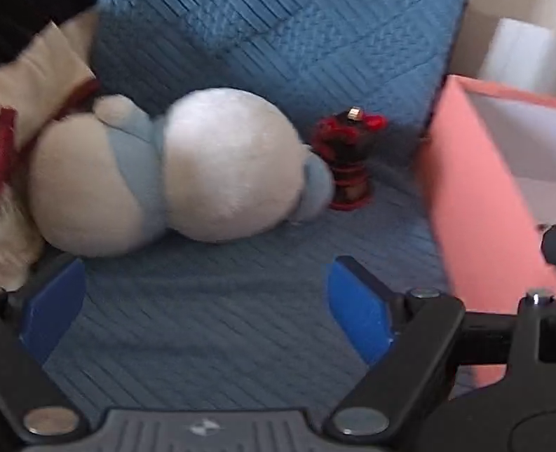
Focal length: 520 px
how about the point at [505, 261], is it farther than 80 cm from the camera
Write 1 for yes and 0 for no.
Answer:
0
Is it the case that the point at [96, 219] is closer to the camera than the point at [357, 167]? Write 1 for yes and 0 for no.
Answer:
1
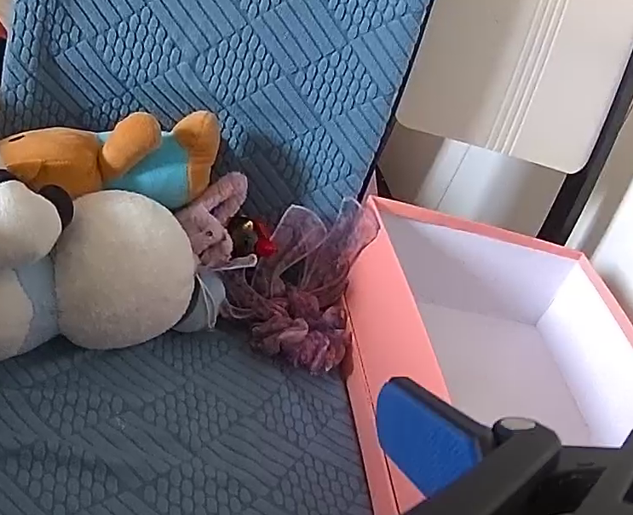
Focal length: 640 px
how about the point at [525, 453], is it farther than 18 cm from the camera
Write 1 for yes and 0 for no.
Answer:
0
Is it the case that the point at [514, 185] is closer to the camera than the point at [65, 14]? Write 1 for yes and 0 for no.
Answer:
0
